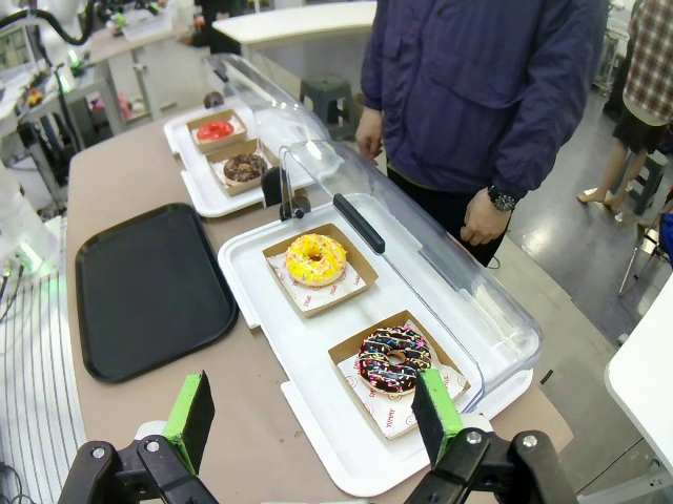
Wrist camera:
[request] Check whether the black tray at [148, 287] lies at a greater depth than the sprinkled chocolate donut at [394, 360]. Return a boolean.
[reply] true
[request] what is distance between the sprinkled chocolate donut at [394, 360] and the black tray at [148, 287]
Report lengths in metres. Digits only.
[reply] 0.419
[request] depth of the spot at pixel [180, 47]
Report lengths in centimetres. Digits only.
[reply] 292.5
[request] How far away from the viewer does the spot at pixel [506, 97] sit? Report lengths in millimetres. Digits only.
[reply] 538
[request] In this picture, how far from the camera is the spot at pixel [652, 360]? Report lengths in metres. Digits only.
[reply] 0.470
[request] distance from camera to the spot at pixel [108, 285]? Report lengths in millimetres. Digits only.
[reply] 593
